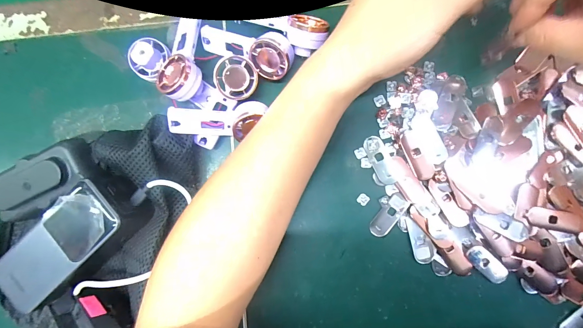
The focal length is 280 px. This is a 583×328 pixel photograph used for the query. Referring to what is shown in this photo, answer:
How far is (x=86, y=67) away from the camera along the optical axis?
302 millimetres

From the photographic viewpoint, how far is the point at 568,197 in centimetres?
25.8

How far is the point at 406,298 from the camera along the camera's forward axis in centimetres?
27.7

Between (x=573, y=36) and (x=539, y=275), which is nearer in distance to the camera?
(x=573, y=36)

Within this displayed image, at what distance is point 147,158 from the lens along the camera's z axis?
251 mm

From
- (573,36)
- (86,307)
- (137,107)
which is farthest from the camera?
(137,107)

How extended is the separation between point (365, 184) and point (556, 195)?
0.172 meters

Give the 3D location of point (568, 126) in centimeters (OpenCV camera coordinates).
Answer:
(25.3, -3.4, 25.5)

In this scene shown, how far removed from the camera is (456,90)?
0.899 feet

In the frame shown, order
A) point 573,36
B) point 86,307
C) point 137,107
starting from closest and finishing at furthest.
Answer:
point 573,36
point 86,307
point 137,107

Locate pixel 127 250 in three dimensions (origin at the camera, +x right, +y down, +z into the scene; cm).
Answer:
(-16.3, 8.6, 27.9)

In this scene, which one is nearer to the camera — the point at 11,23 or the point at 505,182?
the point at 505,182

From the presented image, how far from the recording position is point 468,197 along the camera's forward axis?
0.857ft

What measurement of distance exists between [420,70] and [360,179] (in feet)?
0.406

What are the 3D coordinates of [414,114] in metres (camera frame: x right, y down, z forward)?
(0.119, -0.047, 0.271)

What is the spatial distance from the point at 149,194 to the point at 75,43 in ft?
0.634

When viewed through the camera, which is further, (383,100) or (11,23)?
(11,23)

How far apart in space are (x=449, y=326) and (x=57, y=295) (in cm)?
36.6

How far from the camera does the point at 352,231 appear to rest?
282 mm

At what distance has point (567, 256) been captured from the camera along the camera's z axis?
263 millimetres

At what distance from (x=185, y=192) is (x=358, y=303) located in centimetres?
20.2

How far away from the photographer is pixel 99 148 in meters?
0.255

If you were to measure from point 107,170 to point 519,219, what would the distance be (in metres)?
0.392
